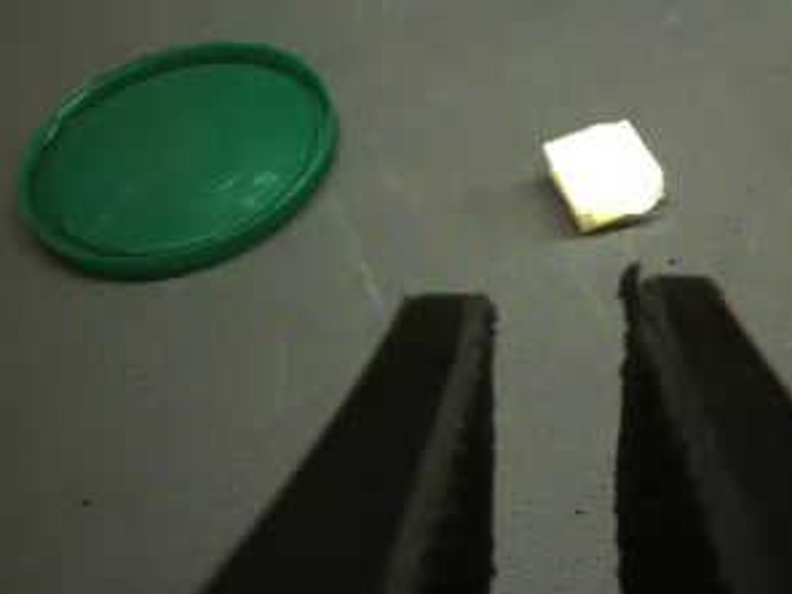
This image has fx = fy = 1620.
Operator: How wide does the terminal measure?
Robot: 2.3cm.
Operator: Please determine how far apart the terminal near (600, 175) and the lid near (183, 159) are.
[A] 27.5cm
[B] 16.8cm
[C] 10.2cm
[D] 6.2cm
Robot: [C] 10.2cm
